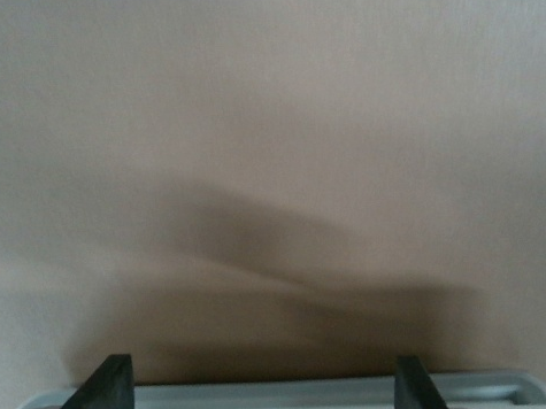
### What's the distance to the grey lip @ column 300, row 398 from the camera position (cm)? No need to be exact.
24 cm

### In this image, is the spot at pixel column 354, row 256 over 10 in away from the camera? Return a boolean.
False

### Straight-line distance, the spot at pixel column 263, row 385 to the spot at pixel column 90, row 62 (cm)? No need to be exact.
18 cm

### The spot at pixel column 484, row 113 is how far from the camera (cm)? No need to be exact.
18 cm

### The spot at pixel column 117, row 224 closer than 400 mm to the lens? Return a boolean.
True

